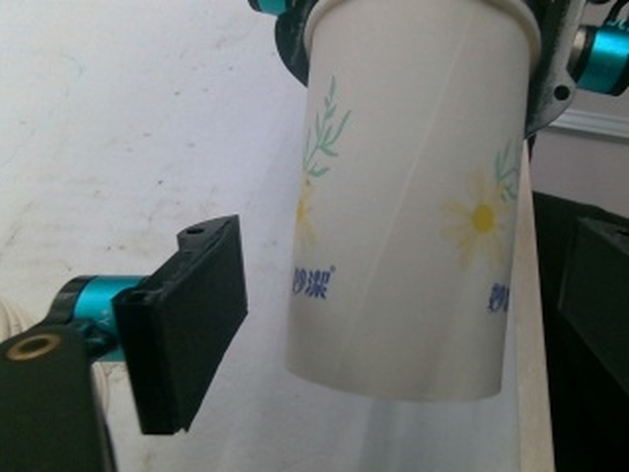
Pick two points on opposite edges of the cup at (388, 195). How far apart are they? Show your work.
Physical span: about 5.0 cm
Endpoints: (302, 191), (516, 203)
Span in pixels = sqrt((516 - 302)^2 + (203 - 191)^2) = 214 px
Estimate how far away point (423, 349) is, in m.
0.090
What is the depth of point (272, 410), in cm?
17.6
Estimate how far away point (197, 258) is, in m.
0.087
